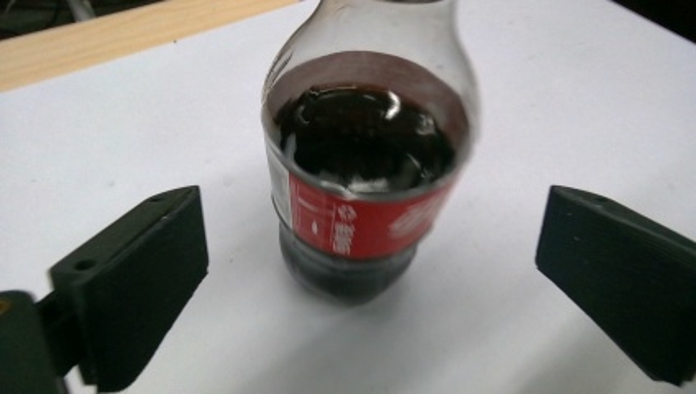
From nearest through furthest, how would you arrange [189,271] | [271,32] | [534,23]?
[189,271]
[271,32]
[534,23]

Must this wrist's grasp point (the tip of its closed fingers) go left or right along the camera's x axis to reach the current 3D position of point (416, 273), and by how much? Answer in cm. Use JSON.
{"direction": "right", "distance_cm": 2.5}

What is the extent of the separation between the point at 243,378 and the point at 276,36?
24.4 cm

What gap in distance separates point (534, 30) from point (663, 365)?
12.85 inches

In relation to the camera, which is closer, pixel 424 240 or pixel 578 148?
pixel 424 240

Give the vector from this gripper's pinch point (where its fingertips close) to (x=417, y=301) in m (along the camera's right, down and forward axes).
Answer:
(0.024, 0.049, 0.062)

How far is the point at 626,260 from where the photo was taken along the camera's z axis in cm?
7.4

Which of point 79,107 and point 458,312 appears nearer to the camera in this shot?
point 458,312

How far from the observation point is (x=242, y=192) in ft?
0.658

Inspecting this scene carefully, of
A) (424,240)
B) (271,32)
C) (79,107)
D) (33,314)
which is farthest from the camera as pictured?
(271,32)

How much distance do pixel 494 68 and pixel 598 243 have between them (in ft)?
0.786

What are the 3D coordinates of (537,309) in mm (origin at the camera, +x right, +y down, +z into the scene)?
(94, 56, 176)

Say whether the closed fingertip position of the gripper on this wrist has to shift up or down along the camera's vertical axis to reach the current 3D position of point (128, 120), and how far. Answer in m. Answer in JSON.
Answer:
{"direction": "up", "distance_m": 0.051}

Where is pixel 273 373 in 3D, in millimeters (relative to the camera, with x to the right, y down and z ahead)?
(-32, 76, 152)

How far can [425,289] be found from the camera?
17.7cm

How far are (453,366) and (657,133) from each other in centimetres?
23.5

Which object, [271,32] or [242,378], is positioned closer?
[242,378]

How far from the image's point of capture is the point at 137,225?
0.073 metres

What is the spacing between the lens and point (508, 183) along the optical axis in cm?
21.9

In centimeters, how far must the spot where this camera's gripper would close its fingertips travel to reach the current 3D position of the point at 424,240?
8.9

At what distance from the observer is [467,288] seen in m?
0.180

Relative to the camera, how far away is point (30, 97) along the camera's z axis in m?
0.229

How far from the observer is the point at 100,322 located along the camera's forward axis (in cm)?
6.0

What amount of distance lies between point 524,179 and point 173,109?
9.04 inches

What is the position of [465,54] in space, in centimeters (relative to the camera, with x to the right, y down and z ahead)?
(9.4, -11.5, 28.6)

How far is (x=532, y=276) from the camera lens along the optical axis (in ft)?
0.610

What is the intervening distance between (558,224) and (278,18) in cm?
28.4
